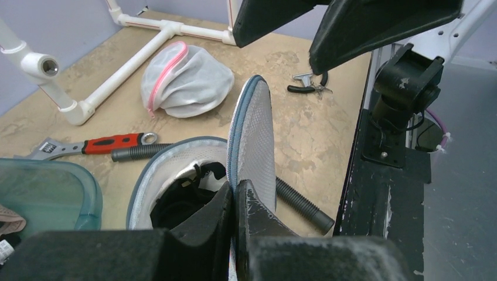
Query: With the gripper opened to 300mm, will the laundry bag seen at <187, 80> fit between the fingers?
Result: yes
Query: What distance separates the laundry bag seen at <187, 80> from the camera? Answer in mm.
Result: 450
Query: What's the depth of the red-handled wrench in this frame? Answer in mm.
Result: 456
